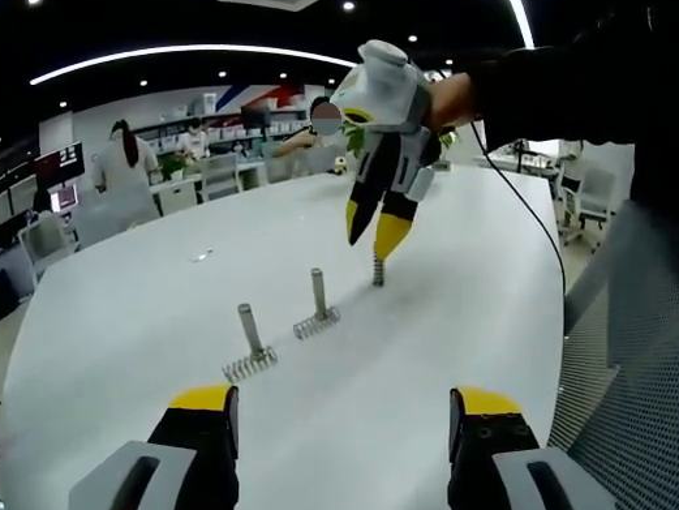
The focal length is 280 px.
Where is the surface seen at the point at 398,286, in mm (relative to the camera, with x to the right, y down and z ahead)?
(77, 41, 358)

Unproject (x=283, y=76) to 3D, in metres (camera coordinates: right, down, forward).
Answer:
(-1.396, -4.343, 5.623)

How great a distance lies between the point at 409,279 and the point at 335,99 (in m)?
0.25

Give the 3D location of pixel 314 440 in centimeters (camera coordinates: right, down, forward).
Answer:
(-1.9, 13.2, 16.6)

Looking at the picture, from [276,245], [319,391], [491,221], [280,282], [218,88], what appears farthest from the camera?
[218,88]

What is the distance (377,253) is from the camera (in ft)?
0.89

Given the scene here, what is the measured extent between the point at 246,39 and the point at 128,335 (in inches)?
194.77

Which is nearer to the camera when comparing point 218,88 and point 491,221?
point 491,221

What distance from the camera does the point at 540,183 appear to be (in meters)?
1.20

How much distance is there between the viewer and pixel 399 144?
26.3 cm

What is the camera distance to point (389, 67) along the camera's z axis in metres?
0.18

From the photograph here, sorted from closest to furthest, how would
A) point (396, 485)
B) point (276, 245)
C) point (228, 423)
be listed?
point (228, 423) → point (396, 485) → point (276, 245)

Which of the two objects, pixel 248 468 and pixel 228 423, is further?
pixel 248 468

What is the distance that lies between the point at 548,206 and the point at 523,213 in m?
0.20

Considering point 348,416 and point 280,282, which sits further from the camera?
point 280,282

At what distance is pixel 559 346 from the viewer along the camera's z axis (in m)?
0.21

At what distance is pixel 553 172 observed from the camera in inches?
107.49

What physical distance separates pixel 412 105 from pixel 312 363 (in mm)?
250

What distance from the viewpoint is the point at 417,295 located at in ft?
1.09

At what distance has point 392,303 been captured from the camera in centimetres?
32.2

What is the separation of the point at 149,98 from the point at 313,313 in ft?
19.68

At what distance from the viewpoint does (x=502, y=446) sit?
5.8 cm

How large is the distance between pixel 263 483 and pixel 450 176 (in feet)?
4.58
